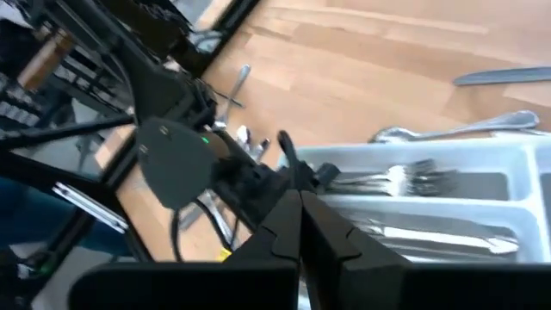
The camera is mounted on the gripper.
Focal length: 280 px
[INFO] L/R offset from the gripper to the handle seen at (521, 120): right 260 mm
[INFO] forward reach from the gripper tips to the handle seen at (521, 120): 203 mm
